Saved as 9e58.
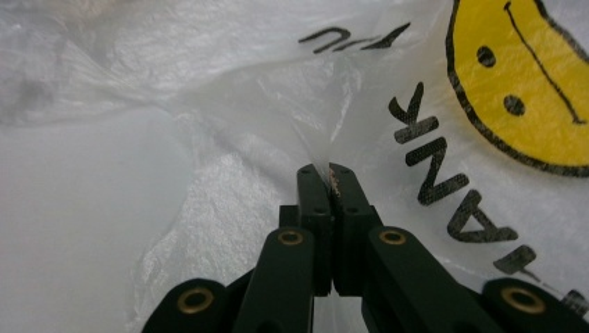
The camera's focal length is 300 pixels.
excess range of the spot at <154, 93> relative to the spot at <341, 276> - 0.097 m.
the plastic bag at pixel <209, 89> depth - 0.167 m.
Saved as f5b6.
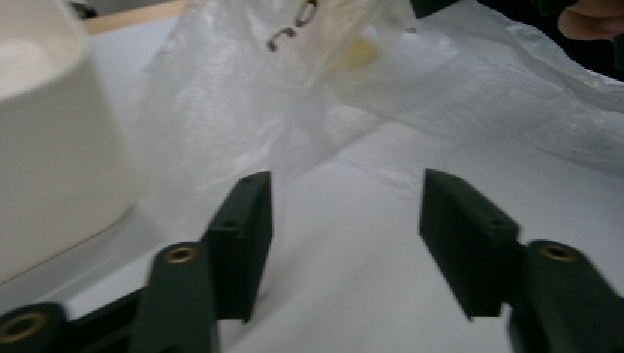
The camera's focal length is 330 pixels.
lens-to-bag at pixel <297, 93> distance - 0.281 m.
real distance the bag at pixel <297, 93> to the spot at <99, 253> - 0.186 m.
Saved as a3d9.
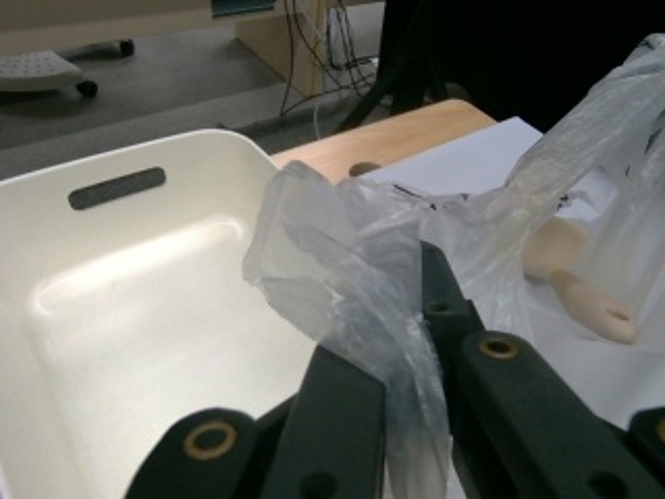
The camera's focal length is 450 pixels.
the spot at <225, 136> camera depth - 0.362 m.
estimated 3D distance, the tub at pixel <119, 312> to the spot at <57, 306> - 0.046 m.
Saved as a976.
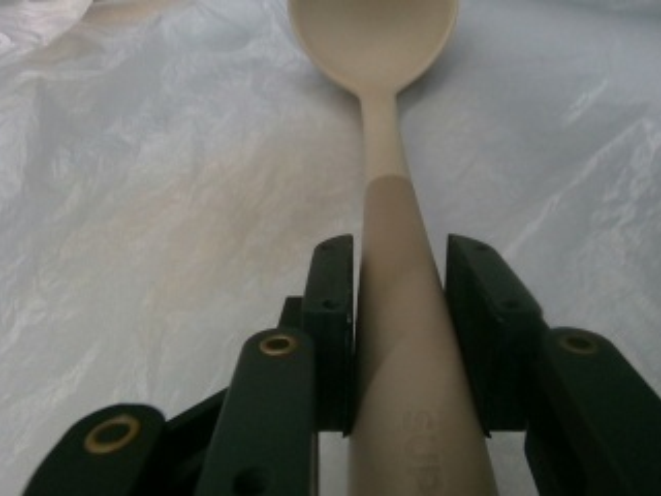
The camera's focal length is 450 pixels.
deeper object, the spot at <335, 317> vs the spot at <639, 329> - The spot at <639, 329>.
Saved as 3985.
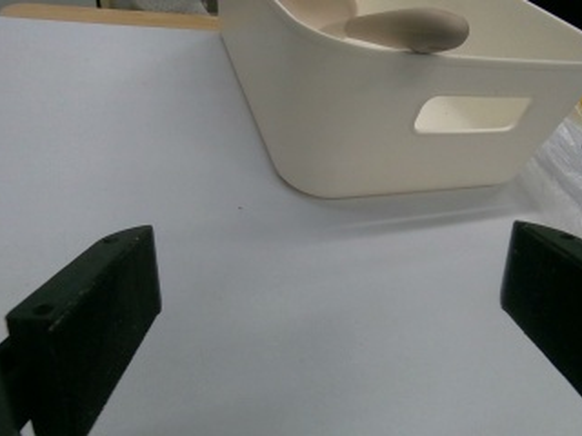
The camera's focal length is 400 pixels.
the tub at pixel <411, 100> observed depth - 0.186 m.
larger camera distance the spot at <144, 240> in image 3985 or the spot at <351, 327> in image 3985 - The spot at <351, 327> in image 3985.
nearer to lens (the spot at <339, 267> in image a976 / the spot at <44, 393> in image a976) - The spot at <339, 267> in image a976.
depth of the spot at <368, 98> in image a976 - 0.220 m.
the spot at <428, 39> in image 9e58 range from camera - 0.165 m.
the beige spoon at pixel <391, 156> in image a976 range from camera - 0.179 m.
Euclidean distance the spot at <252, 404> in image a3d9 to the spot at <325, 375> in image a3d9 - 0.264 m.
